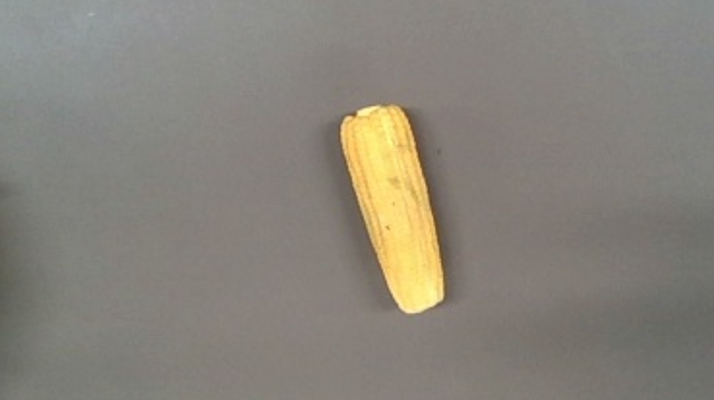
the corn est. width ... 0.050 m.
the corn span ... 0.157 m.
